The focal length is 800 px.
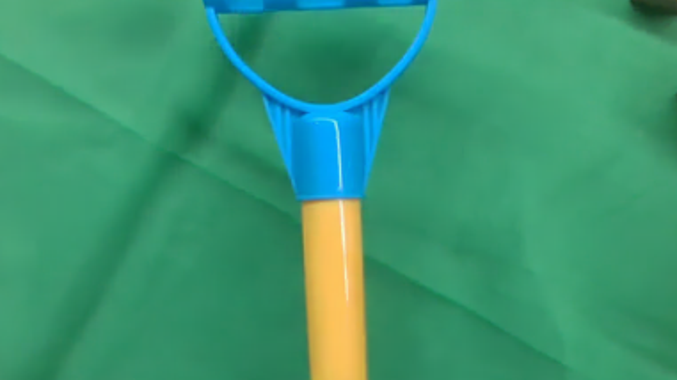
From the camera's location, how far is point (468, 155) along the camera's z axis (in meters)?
0.30

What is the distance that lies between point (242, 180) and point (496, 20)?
11.3cm

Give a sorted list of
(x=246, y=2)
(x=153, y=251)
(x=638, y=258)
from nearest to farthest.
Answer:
1. (x=246, y=2)
2. (x=638, y=258)
3. (x=153, y=251)

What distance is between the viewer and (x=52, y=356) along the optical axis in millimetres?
314

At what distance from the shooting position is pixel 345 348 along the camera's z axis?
0.17 m

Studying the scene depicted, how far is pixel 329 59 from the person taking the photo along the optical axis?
0.30m

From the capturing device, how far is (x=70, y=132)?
0.32 metres

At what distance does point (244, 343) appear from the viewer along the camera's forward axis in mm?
306

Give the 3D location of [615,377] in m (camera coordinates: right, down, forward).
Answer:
(0.101, 0.068, 0.290)

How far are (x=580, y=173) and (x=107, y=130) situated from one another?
0.18 metres

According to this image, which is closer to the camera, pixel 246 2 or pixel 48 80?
pixel 246 2

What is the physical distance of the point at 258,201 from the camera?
30.7 cm

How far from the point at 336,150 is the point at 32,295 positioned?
189 millimetres

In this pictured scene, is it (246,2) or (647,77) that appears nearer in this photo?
(246,2)

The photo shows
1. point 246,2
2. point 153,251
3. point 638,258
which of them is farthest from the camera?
point 153,251

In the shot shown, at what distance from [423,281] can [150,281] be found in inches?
4.14

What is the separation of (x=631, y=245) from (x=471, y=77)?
3.35 inches

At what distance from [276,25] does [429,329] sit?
129 mm

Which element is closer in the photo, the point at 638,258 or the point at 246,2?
the point at 246,2

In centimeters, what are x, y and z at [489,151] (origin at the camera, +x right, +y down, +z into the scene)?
(5.6, -1.4, 29.8)

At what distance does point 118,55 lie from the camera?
315 millimetres

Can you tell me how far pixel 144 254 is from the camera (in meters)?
0.31

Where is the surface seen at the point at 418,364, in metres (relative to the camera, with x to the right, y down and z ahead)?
(0.030, 0.065, 0.299)
